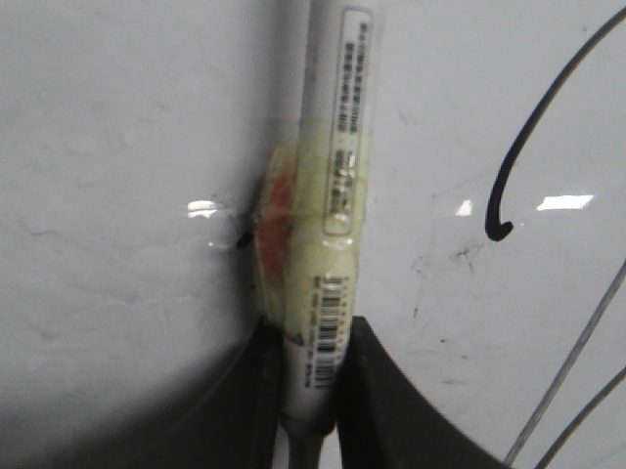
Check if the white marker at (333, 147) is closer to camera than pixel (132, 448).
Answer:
Yes
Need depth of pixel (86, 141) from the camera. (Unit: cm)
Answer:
The camera is 10.0 cm from pixel (86, 141).
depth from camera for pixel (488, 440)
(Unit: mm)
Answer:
I'd estimate 144 mm.
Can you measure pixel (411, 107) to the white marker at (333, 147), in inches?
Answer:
Approximately 1.7 in.
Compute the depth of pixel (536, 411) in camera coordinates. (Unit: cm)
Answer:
Depth: 15.0 cm.
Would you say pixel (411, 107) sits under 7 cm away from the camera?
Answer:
No
